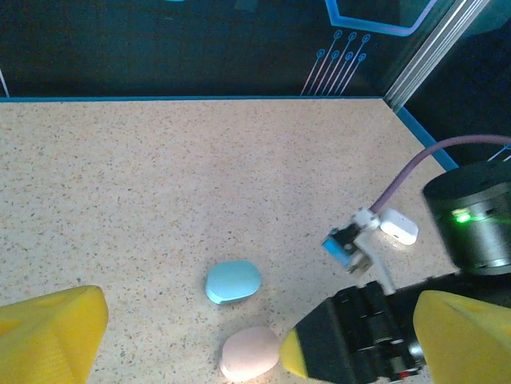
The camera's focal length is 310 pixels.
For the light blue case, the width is 4.2 centimetres.
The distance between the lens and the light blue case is 32.6 centimetres.
